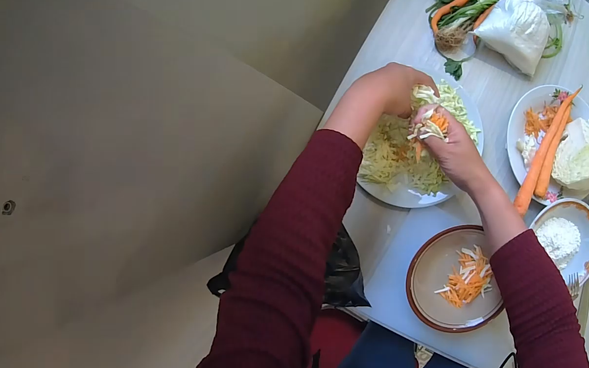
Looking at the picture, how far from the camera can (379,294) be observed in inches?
19.44

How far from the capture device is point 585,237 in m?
0.330

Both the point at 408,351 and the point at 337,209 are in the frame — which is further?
the point at 408,351

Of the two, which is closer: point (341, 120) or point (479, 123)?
point (341, 120)

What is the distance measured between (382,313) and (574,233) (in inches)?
15.15

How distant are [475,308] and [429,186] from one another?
0.721 feet

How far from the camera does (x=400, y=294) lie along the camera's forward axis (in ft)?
1.575

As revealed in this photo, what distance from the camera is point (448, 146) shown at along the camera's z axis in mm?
332

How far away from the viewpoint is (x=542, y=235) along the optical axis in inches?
14.30

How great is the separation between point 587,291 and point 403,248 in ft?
1.349

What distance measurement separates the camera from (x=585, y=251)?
1.063 ft

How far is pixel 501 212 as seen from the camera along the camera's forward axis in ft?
0.978

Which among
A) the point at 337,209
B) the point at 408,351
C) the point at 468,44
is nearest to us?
the point at 337,209

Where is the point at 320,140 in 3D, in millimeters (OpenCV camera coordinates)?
(26, -45, 303)

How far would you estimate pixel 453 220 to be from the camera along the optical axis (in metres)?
0.439

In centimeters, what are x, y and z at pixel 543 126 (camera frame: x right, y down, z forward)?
(40.5, -10.6, 36.8)

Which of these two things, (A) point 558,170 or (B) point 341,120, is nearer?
(B) point 341,120

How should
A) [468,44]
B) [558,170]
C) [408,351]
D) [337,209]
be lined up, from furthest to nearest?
[408,351], [468,44], [558,170], [337,209]

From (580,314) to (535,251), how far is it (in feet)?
1.123

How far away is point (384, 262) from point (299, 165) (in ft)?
0.937

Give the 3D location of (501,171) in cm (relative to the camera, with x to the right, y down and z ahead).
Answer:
(33.6, -2.5, 40.9)

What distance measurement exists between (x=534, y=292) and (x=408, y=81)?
0.981 feet

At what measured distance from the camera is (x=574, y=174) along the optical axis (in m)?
0.304
